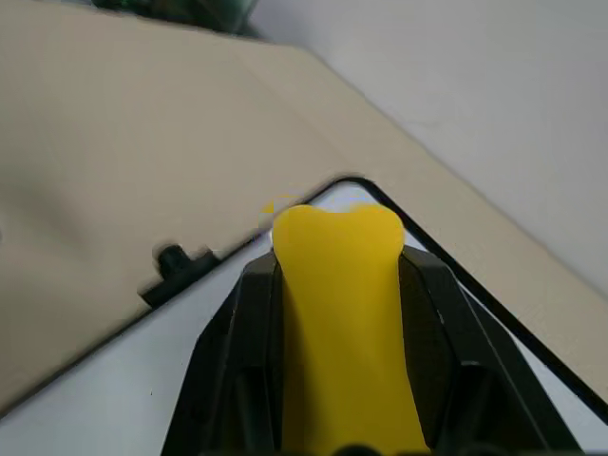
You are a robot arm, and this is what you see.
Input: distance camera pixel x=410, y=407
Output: 8.2 cm
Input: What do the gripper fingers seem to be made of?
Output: They look like they are made of dark plastic.
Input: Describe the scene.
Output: A bright yellow object with a wavy top edge stands between two dark gripper fingers. Behind it is a white panel with a black border, lying on a beige surface. A pale, plain area fills the upper right, and the background is blurry.
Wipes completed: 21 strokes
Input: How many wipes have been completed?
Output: 21 strokes
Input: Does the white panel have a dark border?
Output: Yes, a black one.
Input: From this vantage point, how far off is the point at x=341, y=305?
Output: 8.8 cm
